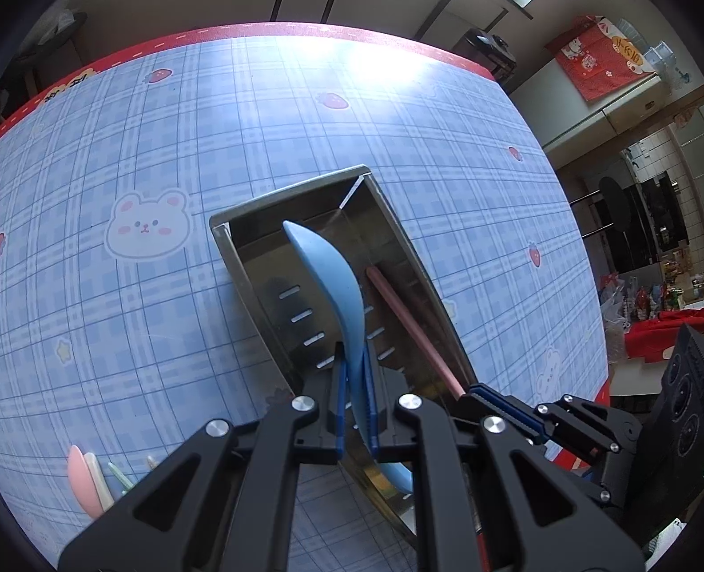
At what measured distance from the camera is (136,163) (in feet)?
0.458

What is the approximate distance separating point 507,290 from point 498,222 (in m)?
0.072

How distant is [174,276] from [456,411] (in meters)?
0.187

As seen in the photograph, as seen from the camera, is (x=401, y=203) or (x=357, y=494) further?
(x=401, y=203)

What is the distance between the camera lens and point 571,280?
0.299m

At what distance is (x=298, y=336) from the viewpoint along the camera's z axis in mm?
161

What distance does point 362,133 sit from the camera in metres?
0.212

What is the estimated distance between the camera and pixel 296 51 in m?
0.211

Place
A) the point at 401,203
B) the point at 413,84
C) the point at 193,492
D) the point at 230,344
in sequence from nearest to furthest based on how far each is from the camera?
the point at 193,492 < the point at 230,344 < the point at 401,203 < the point at 413,84

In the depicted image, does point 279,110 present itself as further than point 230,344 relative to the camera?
Yes

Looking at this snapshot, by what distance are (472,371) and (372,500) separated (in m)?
0.097

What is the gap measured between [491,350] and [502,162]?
0.773ft

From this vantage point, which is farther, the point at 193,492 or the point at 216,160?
the point at 216,160

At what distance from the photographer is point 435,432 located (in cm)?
6.5

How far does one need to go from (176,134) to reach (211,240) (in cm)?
10.0

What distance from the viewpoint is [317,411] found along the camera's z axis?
0.249ft

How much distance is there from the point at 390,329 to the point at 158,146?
22.0cm

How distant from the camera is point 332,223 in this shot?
18.3 centimetres

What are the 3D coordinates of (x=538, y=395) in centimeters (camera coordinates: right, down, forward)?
(20.3, 12.1, 23.1)

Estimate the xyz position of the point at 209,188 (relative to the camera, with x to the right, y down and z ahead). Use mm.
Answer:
(-96, -66, 159)

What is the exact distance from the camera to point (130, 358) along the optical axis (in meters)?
0.121

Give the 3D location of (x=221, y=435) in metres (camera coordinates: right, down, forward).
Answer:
(-0.036, 0.041, 0.060)

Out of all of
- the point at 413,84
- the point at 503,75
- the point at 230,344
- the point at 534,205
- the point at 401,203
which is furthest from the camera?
the point at 503,75
